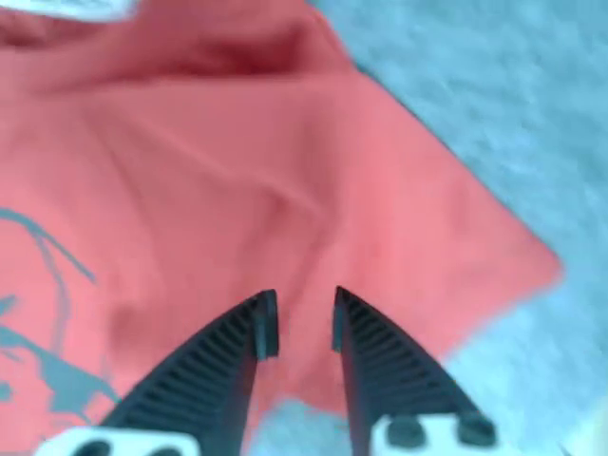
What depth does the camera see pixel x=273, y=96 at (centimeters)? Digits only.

14.1

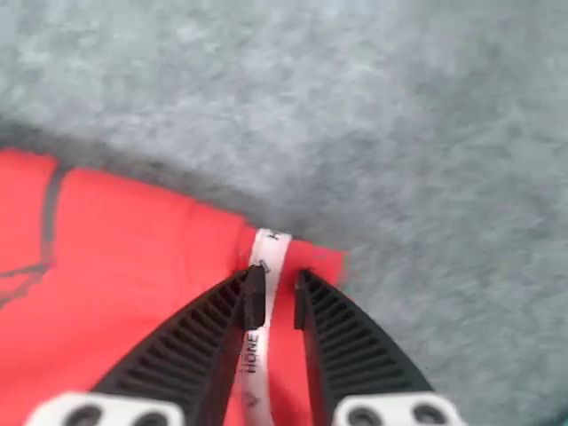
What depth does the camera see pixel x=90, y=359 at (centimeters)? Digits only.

13.3

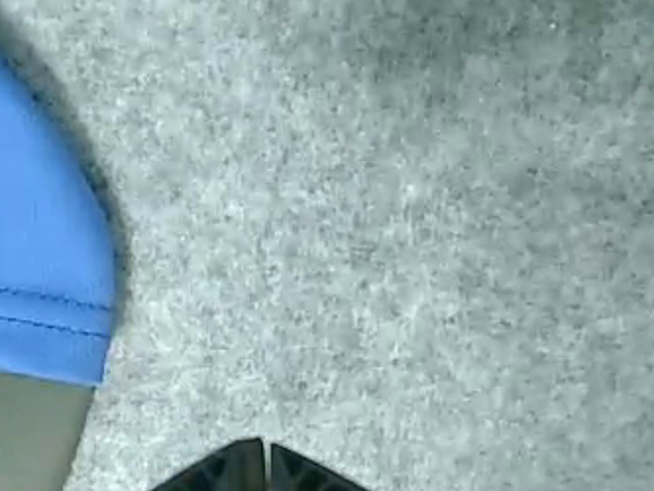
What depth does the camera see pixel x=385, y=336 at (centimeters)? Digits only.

20.3

